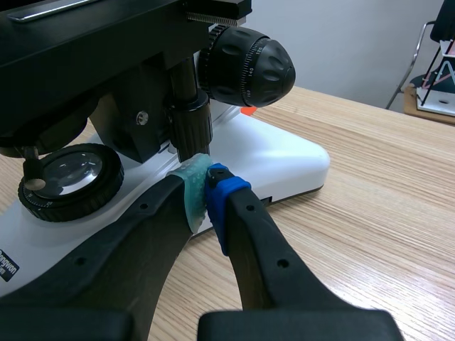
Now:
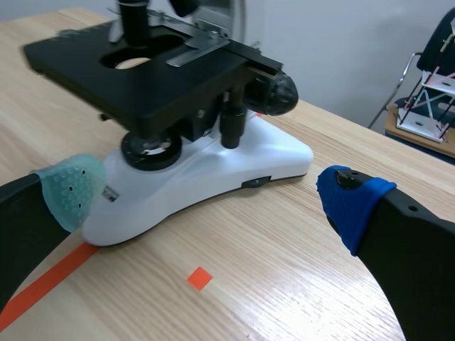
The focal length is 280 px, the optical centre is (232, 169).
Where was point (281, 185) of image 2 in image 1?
[288, 206]
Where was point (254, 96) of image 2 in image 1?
[225, 80]
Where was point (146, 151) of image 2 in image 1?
[61, 189]
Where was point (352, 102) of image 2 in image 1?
[360, 90]
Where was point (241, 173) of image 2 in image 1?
hidden
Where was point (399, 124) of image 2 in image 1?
[421, 105]
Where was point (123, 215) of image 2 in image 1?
hidden
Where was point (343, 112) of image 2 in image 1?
hidden
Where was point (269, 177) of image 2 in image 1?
[270, 199]
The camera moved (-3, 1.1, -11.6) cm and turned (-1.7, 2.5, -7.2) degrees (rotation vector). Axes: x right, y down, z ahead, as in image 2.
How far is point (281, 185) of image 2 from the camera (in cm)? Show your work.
Match in image 1: (288, 206)
Lens distortion: small
With the camera's turn undone = (288, 206) rotated by (1.7, -2.5, 7.2) degrees = (271, 203)
Shift in y = 203 − 185 = 18 px
Pixels from centre = 203 − 169 = 34 px
Depth = (focal length × move down − pixels from centre × move ahead) ÷ shift = (280 × 1.1 − 34 × (-11.6)) ÷ 18 = (308 − (-394.4)) ÷ 18 = 702.4 ÷ 18 = 39.0 cm
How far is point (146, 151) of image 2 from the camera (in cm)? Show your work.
Match in image 1: (61, 189)
Lens distortion: small
With the camera's turn undone = (61, 189) rotated by (1.7, -2.5, 7.2) degrees = (43, 158)
Shift in x = 43 − 146 = -103 px
Pixels from centre = 43 − 232 = -189 px
Depth = (focal length × move right − pixels from centre × move ahead) ÷ shift = (280 × (-3) − (-189) × (-11.6)) ÷ (-103) = (-840 − 2192.4) ÷ (-103) = -3032.4 ÷ (-103) = 29.4 cm
